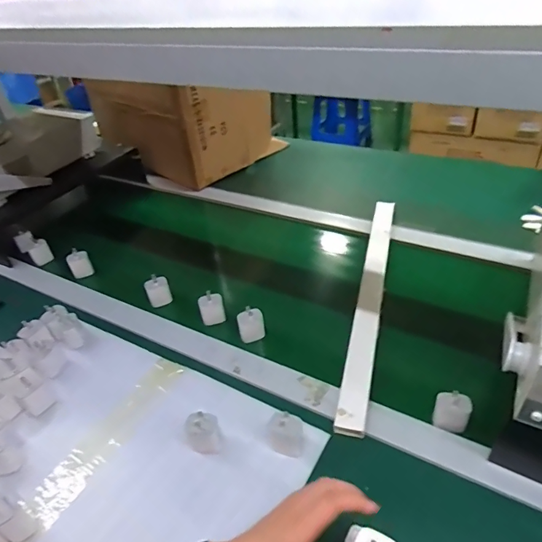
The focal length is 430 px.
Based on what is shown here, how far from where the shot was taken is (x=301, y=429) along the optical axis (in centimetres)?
54.0

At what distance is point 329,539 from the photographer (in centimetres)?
44.5

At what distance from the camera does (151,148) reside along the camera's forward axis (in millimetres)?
1171

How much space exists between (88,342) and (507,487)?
2.061 feet

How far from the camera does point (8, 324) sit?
82.5 centimetres

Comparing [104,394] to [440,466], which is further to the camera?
[104,394]

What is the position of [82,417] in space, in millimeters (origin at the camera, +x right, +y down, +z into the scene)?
(-274, 212, 617)

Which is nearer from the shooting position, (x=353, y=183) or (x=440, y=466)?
(x=440, y=466)

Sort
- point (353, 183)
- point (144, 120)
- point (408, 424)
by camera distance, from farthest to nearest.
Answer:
point (353, 183)
point (144, 120)
point (408, 424)

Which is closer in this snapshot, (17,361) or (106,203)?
(17,361)

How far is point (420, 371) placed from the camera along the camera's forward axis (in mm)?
789

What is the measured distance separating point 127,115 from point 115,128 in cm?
5.2

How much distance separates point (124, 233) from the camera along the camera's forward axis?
47.35 inches

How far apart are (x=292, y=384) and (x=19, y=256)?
29.45 inches

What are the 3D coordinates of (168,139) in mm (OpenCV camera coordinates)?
(-277, -355, 1154)

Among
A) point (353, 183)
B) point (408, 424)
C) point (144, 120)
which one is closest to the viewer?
point (408, 424)

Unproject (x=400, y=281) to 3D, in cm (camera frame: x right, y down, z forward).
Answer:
(23.8, 1.9, 78.0)

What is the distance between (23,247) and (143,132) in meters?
0.418

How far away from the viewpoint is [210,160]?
1.135 meters

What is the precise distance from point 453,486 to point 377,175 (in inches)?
38.78

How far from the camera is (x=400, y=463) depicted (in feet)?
1.761

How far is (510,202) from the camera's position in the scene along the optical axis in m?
1.178

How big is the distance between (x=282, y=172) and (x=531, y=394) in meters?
1.030
